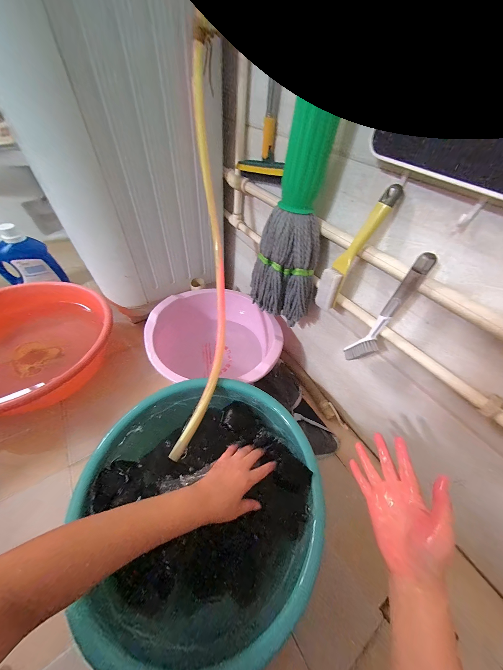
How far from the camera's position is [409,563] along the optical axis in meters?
0.255

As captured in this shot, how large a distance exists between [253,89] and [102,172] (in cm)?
39.0

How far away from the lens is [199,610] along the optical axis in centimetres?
31.3

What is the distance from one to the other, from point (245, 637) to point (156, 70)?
3.156 ft

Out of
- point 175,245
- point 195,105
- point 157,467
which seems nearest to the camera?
point 157,467

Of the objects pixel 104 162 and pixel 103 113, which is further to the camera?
pixel 104 162

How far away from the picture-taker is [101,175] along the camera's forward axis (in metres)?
0.489

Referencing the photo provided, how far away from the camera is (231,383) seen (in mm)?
528

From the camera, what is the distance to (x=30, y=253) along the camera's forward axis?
0.846m

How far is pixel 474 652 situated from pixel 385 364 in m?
0.603

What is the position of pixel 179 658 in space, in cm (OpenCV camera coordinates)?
(-9.3, 41.7, 28.2)

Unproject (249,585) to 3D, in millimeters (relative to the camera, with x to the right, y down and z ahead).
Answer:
(-3, 382, 334)

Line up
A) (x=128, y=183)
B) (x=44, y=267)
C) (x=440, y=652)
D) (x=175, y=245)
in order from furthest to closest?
(x=44, y=267) > (x=175, y=245) > (x=128, y=183) > (x=440, y=652)

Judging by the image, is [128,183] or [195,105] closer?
[195,105]

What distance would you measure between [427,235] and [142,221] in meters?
0.640

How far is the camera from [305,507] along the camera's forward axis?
392 mm

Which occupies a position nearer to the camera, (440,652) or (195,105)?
(440,652)

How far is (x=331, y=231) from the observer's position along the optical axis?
1.458 feet

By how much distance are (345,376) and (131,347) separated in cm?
75.2

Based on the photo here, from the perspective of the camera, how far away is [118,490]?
38.7 centimetres

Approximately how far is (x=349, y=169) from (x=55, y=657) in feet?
3.282

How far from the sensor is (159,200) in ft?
1.899

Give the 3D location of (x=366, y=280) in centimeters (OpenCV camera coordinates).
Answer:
(23.6, -11.3, 45.2)
